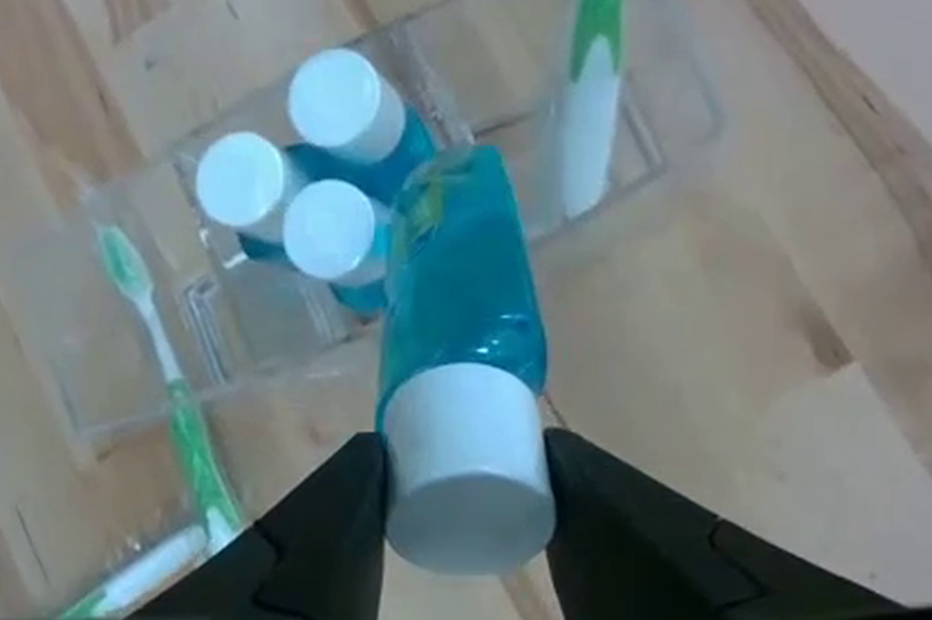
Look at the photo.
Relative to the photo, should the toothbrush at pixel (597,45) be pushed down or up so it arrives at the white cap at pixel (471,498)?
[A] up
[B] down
[B] down

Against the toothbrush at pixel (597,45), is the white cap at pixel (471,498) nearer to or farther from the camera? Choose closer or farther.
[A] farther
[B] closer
[B] closer

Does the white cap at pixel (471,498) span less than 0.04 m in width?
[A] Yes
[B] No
[A] Yes

